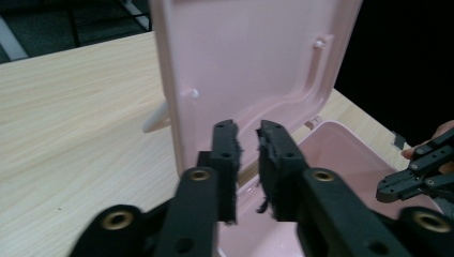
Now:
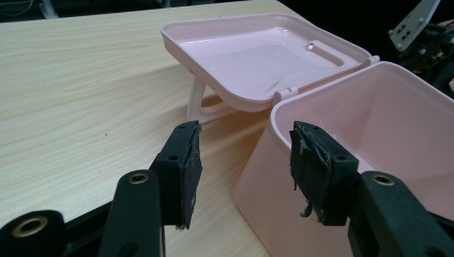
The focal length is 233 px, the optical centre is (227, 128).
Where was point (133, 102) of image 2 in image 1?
[87, 164]
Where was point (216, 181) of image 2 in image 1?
hidden
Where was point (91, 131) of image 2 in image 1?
[43, 207]
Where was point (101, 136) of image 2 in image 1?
[54, 212]
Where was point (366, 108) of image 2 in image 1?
[314, 155]
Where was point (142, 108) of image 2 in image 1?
[98, 170]
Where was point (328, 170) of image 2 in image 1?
on the gripper
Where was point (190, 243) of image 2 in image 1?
out of view
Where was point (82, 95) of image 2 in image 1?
[31, 164]
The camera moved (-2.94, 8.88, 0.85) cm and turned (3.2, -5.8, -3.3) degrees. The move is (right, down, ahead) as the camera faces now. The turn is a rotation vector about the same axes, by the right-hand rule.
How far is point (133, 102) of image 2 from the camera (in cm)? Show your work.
In image 1: (87, 164)
Lens distortion: small
Corrected for the turn = (87, 164) rotated by (-3.2, 5.8, 3.3) degrees = (114, 168)
Disparity in y = 168 - 102 = 66 px
Pixels from centre = 168 - 128 = 40 px
Depth = (focal length · move down - pixels from centre · move ahead) / disparity = (233 · 8.88 - 40 · 0.85) / 66 = (2069.04 - 34) / 66 = 2035.04 / 66 = 30.8 cm
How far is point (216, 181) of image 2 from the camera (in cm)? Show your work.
In image 1: hidden, so can't triangulate
Depth by eye ≈ 26.1 cm
